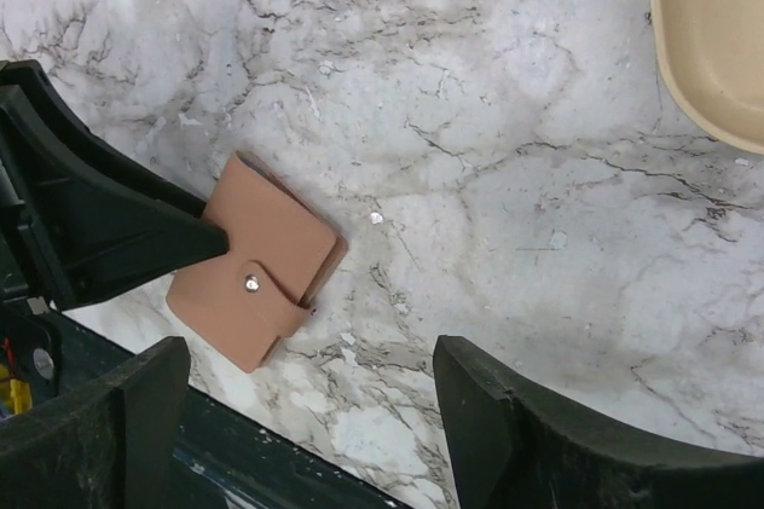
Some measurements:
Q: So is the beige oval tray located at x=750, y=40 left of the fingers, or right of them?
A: right
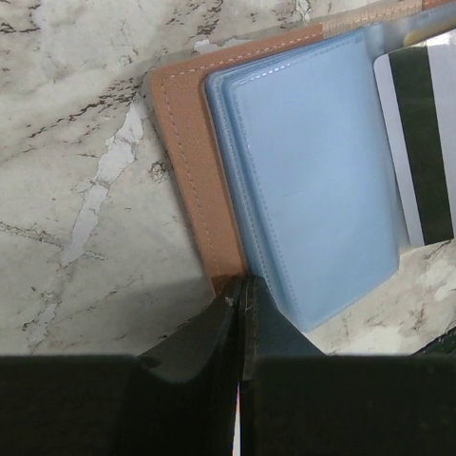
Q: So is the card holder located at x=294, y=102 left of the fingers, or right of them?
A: right
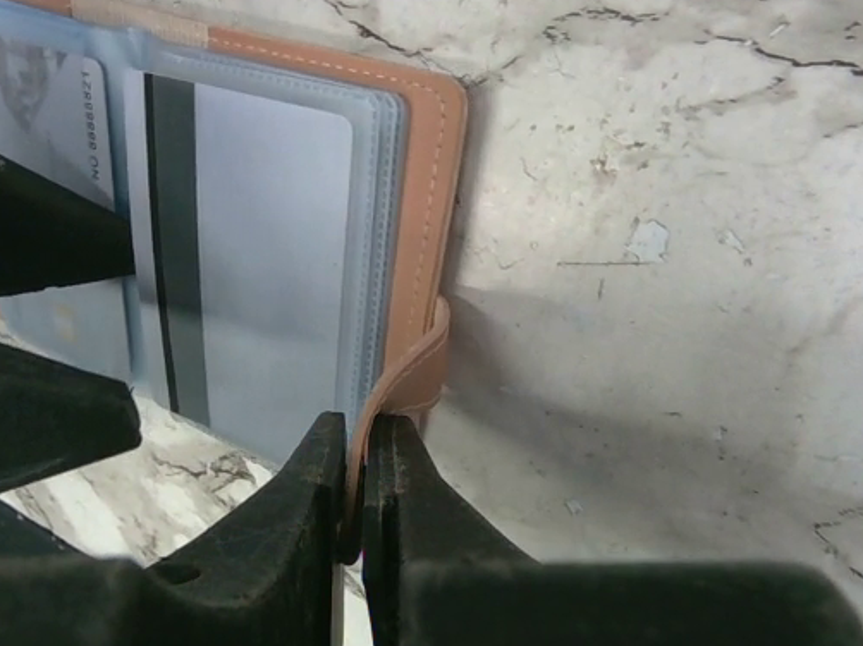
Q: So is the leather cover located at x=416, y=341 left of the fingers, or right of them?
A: right
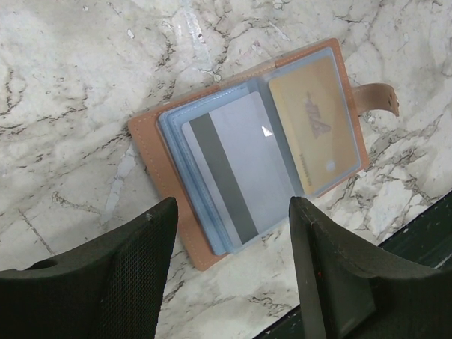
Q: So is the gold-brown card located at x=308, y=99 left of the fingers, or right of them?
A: right
